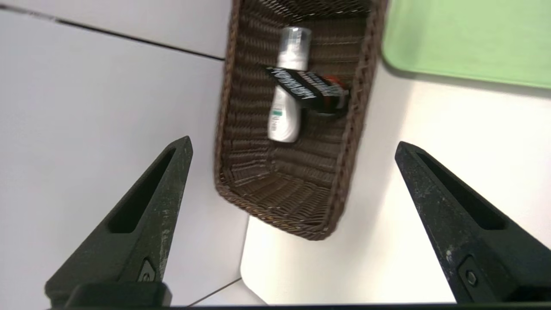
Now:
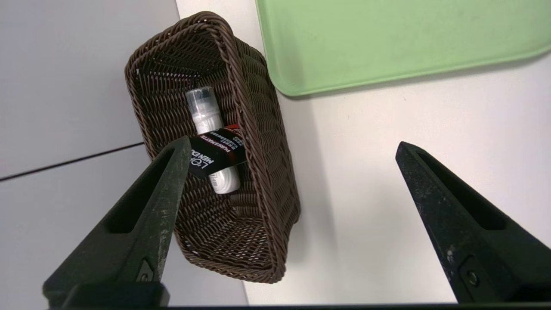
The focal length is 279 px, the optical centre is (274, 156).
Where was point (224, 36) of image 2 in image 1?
out of view
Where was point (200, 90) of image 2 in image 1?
[300, 31]
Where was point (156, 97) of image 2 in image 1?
[252, 20]
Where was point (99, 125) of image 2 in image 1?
[194, 21]
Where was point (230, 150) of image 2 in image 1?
[327, 94]
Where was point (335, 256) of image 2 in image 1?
[365, 241]
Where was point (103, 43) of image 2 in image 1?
out of view
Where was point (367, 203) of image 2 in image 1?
hidden
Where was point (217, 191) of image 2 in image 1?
[272, 136]
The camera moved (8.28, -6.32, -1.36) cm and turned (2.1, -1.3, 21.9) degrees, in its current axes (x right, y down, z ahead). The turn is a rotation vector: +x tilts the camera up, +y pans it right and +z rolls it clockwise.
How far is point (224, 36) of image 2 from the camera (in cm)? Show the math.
In image 1: out of view, so can't triangulate
Depth by eye ≈ 25.2 cm
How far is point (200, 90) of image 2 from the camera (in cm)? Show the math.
In image 1: (300, 31)
Lens distortion: small
Without the rotation = (300, 31) rotated by (-2.1, 1.3, -21.9) degrees = (260, 41)
Parallax in x = 260 - 200 = 60 px
Pixels from centre = 260 - 274 = -14 px
Depth = (focal length * move right - pixels from centre * move ahead) / parallax = (279 * 8.28 - (-14) * (-1.36)) / 60 = (2310.12 - 19.04) / 60 = 2291.08 / 60 = 38.2 cm
